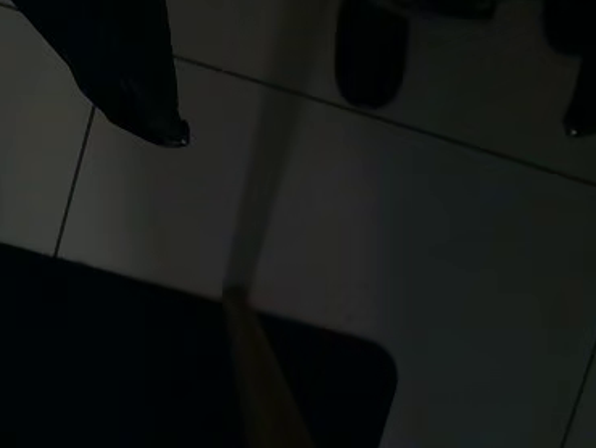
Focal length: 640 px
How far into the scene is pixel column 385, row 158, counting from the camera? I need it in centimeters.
approx. 64.3 centimeters

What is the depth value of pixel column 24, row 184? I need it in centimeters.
approx. 65.3 centimeters

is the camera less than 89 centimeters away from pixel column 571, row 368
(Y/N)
Y

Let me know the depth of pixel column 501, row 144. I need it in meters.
approx. 0.644 meters

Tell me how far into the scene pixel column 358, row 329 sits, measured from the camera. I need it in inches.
approx. 26.6 inches

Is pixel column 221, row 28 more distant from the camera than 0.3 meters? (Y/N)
Y

